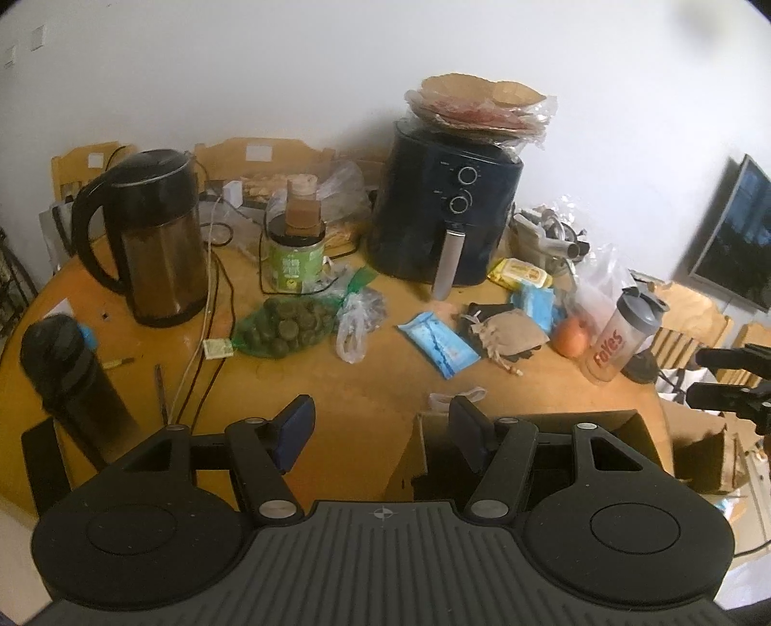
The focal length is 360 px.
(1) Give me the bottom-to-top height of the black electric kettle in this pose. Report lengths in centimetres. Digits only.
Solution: 24.5
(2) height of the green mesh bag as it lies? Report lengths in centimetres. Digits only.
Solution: 4.7
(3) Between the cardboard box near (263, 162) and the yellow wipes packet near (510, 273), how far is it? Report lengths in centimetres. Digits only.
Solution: 66.5
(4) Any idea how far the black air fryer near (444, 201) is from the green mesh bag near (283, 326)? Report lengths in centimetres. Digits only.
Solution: 31.7
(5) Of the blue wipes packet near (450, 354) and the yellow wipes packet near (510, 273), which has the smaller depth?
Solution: blue wipes packet
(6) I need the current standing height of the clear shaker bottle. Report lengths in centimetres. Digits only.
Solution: 18.0
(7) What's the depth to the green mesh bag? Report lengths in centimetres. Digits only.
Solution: 48.1
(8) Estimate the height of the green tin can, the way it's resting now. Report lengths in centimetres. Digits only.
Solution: 11.1
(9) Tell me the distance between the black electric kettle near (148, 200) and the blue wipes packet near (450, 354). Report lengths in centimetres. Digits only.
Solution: 48.1
